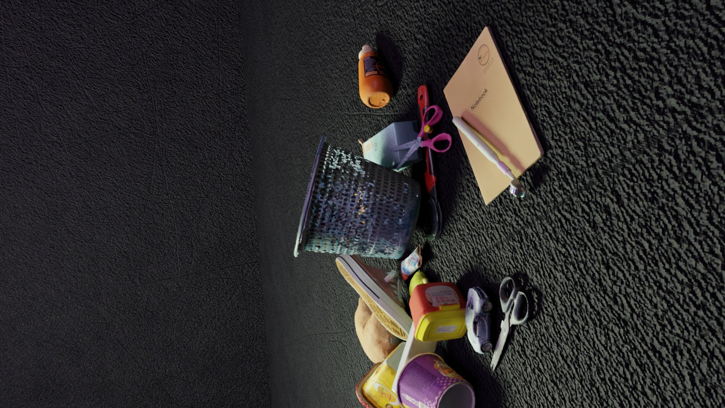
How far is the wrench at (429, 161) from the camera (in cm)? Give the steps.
Edge pixels: (424, 85), (435, 238)
True span across the view ≈ 26.8 cm
Span in the image = √((435 − 424)² + (238 − 85)²) = 153 px
Focal length ≈ 520 px
Distance = focal length × true span / span in the image = 520 × 26.8 / 153 = 91.1 cm
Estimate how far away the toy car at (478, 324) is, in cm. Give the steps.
Edge pixels: (478, 286), (478, 353)
True span across the view ≈ 10.1 cm
Span in the image = 353 − 286 = 67 px
Distance = focal length × true span / span in the image = 520 × 10.1 / 67 = 78.4 cm
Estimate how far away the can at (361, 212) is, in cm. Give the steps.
Edge pixels: (366, 189), (368, 256)
True span across the view ≈ 14.4 cm
Span in the image = √((368 − 366)² + (256 − 189)²) = 67 px
Distance = focal length × true span / span in the image = 520 × 14.4 / 67 = 111.8 cm
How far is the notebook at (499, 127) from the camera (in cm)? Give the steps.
Edge pixels: (485, 27), (488, 204)
True span across the view ≈ 25.1 cm
Span in the image = √((488 − 485)² + (204 − 27)²) = 177 px
Distance = focal length × true span / span in the image = 520 × 25.1 / 177 = 73.7 cm
